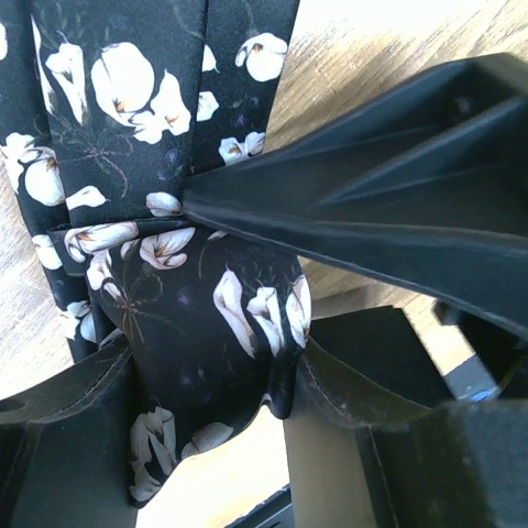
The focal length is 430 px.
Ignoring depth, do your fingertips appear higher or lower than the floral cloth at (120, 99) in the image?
lower
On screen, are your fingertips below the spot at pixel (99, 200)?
yes
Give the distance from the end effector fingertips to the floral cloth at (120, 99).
about 8.2 centimeters
